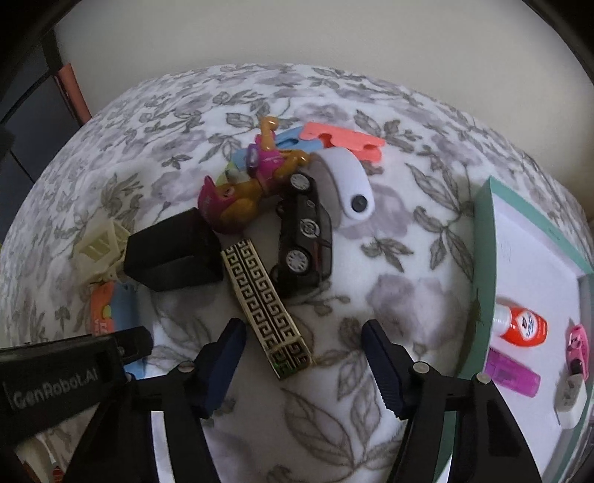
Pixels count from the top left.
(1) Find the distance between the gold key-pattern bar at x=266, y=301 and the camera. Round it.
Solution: 11 centimetres
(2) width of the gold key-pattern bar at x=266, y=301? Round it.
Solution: 2 centimetres
